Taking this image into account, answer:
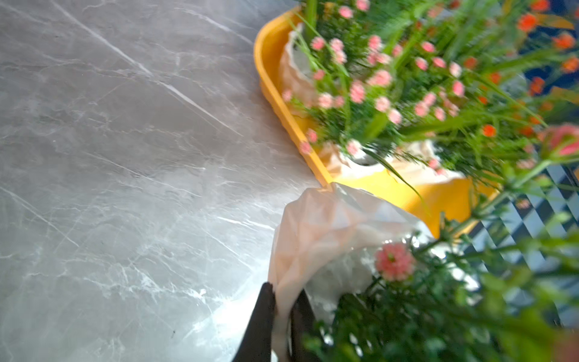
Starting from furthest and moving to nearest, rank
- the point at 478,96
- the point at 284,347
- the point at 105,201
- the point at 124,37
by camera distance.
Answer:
the point at 124,37 > the point at 105,201 > the point at 478,96 > the point at 284,347

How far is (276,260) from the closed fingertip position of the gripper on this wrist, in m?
0.014

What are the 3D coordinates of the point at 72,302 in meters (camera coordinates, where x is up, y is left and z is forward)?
(-0.138, 0.248, 0.238)

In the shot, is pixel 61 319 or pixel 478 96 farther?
pixel 61 319

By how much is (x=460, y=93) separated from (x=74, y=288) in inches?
17.84

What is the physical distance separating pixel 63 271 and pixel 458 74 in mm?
466

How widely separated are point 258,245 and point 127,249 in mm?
163

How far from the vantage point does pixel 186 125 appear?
28.7 cm

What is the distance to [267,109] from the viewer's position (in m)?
0.313

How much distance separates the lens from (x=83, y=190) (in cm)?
25.3

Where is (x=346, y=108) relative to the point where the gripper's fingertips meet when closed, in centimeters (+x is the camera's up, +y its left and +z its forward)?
(10.2, -5.0, 6.6)

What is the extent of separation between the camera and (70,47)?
0.269 meters

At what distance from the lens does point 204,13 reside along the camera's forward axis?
0.311 metres

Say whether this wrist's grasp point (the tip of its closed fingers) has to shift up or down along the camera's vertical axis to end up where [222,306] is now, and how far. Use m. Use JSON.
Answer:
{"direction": "down", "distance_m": 0.109}

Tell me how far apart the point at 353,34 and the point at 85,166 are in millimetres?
342

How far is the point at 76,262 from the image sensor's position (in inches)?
9.57

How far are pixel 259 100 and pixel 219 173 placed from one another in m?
0.122

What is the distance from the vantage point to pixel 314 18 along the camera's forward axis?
0.203 m

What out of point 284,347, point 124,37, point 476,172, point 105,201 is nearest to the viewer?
point 284,347

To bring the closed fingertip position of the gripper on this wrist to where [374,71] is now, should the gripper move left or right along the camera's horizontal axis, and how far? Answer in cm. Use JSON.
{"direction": "right", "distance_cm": 8.0}

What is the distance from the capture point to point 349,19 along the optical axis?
18.9cm

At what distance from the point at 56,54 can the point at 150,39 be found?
0.378 feet

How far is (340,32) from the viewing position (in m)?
0.194

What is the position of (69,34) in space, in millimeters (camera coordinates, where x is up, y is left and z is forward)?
(180, 287, 271)

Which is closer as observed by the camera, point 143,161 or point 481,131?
point 481,131

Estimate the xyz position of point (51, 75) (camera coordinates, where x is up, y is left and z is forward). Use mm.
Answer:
(124, 300, 261)
